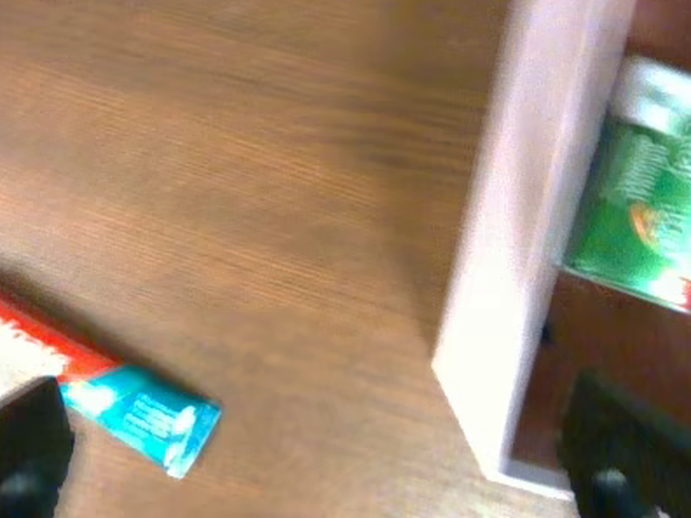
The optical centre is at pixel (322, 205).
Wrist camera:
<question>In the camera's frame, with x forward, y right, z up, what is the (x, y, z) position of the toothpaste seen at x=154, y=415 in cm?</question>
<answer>(25.0, -7.4, -9.3)</answer>
